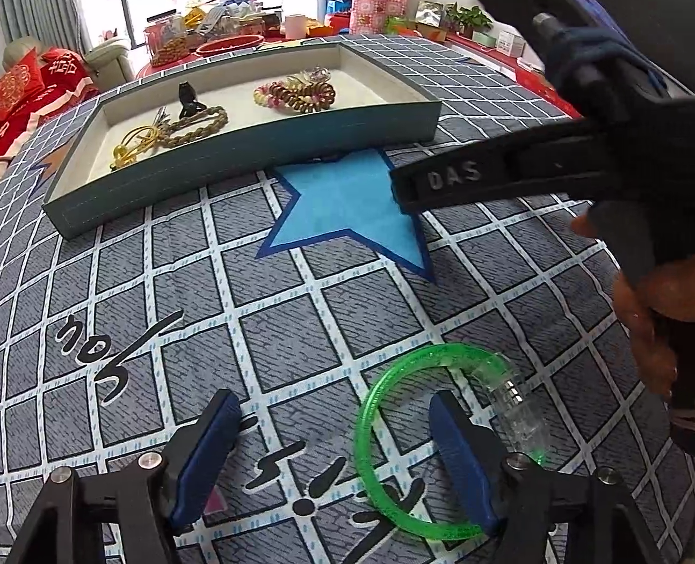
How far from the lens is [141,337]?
0.432 ft

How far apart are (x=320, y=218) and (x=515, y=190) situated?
11.4cm

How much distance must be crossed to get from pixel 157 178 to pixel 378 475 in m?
0.200

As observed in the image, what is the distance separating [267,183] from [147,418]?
15.0 centimetres

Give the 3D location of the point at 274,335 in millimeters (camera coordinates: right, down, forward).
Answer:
(-31, 22, 136)

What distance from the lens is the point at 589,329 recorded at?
14.3cm

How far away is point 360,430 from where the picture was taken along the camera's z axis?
102mm

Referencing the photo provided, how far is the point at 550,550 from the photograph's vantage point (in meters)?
0.080

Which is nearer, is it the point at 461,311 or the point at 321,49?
the point at 461,311

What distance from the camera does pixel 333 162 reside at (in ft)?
0.701

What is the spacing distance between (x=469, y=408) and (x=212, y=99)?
0.348 m

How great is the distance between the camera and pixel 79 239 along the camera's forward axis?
0.561 ft

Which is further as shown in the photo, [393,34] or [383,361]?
[393,34]

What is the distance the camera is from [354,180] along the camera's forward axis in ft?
0.666

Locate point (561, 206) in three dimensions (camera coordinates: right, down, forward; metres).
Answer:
(0.159, -0.059, 0.206)

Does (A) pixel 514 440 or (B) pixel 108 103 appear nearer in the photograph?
(A) pixel 514 440

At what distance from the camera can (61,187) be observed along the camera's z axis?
0.555 feet

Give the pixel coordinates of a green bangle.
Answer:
(386, 404)
